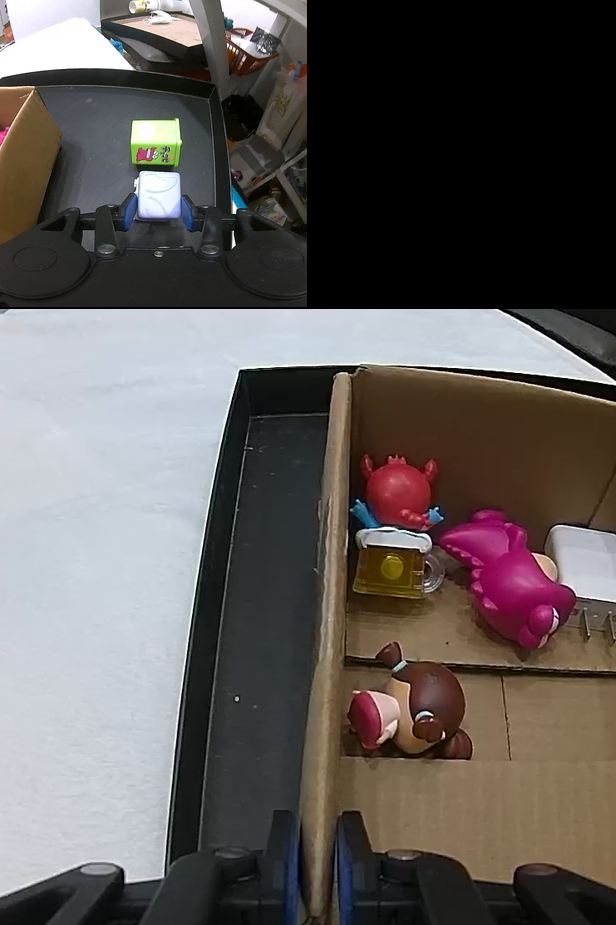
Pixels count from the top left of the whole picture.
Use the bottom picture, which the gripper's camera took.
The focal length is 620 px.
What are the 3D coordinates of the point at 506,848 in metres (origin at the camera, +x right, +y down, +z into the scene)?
(0.071, 0.081, 0.201)

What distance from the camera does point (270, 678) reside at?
10.19 inches

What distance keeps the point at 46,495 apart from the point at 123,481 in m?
0.048

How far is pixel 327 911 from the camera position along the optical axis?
0.119 meters

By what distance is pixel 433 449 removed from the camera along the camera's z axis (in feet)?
0.806

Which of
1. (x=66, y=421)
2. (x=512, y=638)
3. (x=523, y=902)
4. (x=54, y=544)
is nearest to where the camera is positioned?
(x=523, y=902)

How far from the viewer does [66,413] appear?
387 millimetres

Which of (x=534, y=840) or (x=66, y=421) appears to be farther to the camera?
(x=66, y=421)

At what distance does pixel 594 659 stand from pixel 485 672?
51mm

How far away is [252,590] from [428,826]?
135mm

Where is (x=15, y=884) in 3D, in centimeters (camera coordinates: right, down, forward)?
(-11.6, 10.3, 20.8)

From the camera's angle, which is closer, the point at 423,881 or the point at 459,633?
the point at 423,881

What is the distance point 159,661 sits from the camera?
0.880ft

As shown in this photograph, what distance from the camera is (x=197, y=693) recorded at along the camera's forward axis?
0.239m

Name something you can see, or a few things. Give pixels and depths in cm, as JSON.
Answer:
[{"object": "black tray", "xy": [243, 657], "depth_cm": 26.6}, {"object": "white charger", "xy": [593, 578], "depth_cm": 25.2}, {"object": "pink dinosaur", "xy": [510, 582], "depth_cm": 23.5}, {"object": "brown-haired doll", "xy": [414, 715], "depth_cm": 21.4}, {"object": "beer-mug toy", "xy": [394, 564], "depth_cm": 24.8}]

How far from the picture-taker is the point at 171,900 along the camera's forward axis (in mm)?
80

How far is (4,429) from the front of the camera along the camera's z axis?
0.383 meters

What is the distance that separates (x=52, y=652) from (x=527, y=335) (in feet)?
1.337
